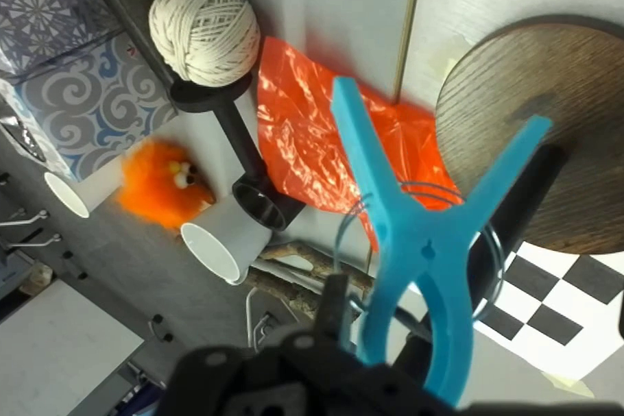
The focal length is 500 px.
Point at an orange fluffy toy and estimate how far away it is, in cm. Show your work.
Position in the image: (163, 195)
Opposite edges: (126, 210), (191, 163)
Size in the image = √((191 - 126)² + (210 - 163)²) = 80 px
Physical size ≈ 9.9 cm
Distance from the camera = focal length × physical size / size in the image = 500 × 9.9 / 80 = 61.9 cm
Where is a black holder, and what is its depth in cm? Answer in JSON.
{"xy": [273, 209], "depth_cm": 52.8}
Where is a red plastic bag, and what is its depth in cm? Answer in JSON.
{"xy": [300, 144], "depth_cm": 43.6}
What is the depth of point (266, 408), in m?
0.111
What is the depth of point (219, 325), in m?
3.919
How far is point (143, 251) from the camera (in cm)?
380.4
